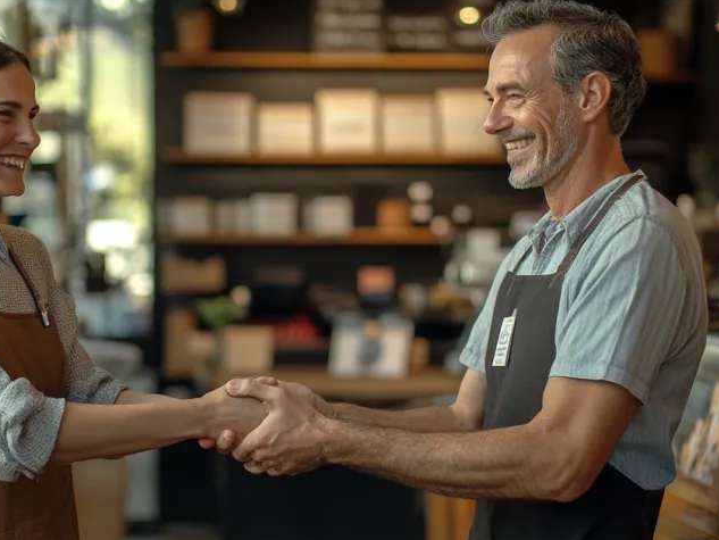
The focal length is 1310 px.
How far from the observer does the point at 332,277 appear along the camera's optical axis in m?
7.92

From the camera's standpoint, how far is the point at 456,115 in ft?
25.4

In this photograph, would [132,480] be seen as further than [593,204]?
Yes

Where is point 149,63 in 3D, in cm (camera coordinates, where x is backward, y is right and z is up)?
(-798, -128, 126)

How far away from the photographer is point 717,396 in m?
2.93

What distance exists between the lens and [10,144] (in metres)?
2.30

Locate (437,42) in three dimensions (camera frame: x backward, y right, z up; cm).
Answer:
(-789, 47, 136)

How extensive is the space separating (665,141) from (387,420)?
19.0 ft

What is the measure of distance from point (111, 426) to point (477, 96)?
5847mm

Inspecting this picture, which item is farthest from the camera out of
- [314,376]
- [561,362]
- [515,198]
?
[515,198]

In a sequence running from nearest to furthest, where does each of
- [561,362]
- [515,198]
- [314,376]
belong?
1. [561,362]
2. [314,376]
3. [515,198]

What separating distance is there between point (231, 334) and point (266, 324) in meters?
0.71

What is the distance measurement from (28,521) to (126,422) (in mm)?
235

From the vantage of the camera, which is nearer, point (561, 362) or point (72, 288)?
point (561, 362)

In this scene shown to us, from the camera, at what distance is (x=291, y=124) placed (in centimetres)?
773

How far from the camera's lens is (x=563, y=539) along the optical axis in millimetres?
2297

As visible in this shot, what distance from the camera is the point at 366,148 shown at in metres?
7.75

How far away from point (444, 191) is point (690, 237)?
5653 mm

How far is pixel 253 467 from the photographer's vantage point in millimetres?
2647

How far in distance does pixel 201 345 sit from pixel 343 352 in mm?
1132

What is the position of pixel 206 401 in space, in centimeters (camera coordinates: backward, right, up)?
(-250, -29, -25)

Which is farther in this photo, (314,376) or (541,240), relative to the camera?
(314,376)

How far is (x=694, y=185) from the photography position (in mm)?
8015
